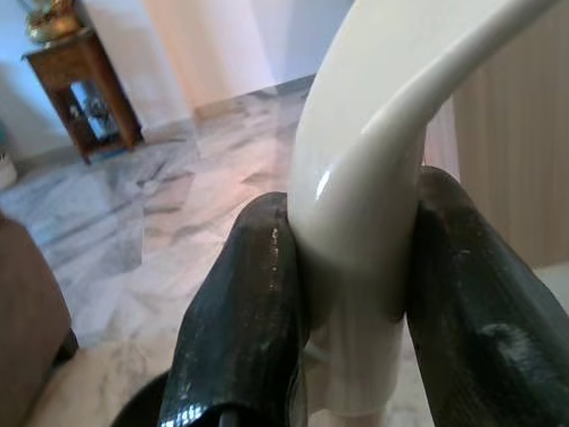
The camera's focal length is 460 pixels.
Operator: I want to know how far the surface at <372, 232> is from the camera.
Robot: 6.8 cm
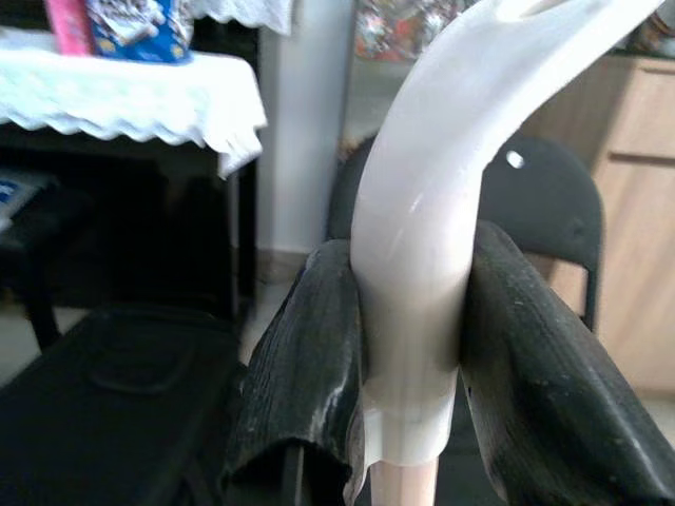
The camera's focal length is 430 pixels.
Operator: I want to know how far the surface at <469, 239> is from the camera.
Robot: 7.0 cm
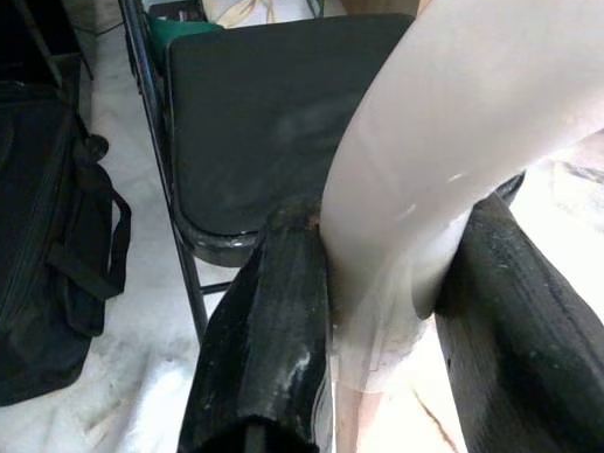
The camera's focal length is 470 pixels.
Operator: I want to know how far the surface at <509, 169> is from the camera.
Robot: 6.2 cm
